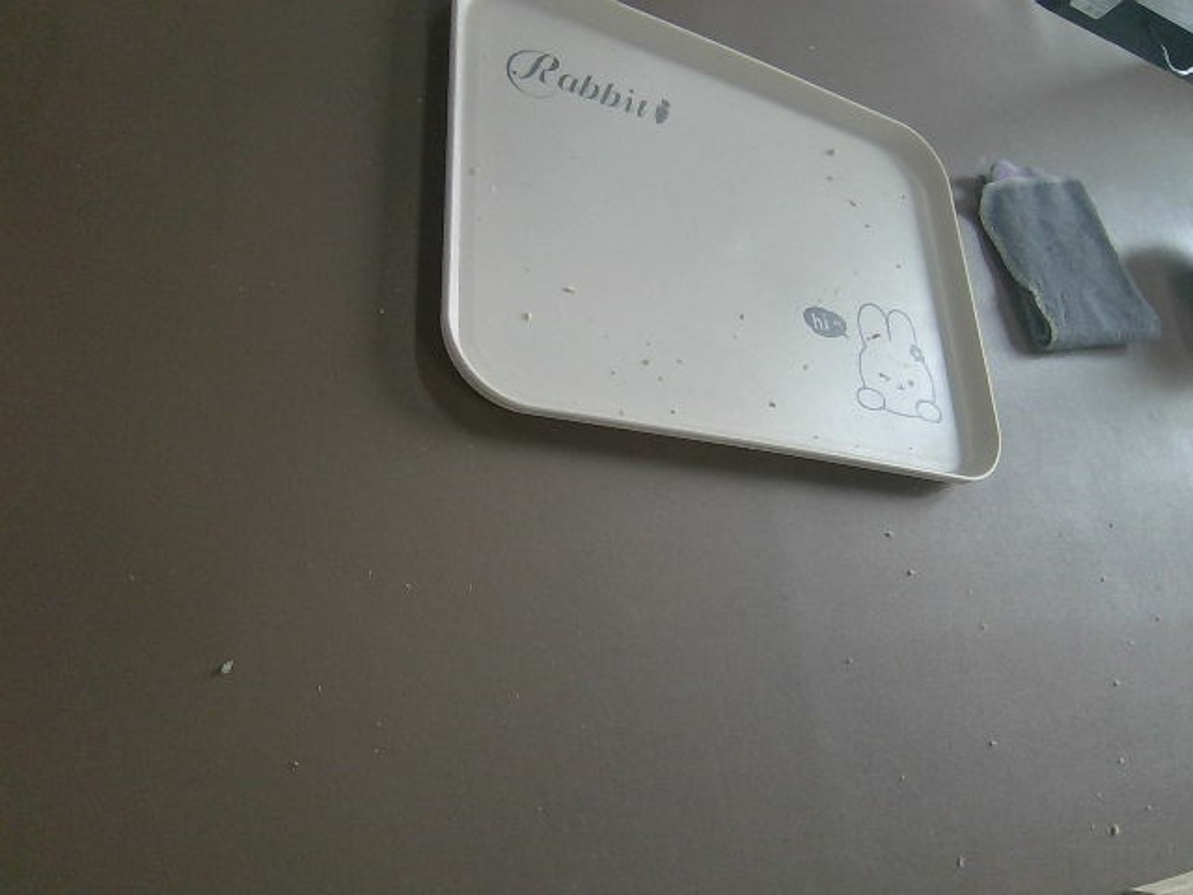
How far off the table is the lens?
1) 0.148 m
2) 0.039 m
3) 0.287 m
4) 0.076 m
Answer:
3) 0.287 m
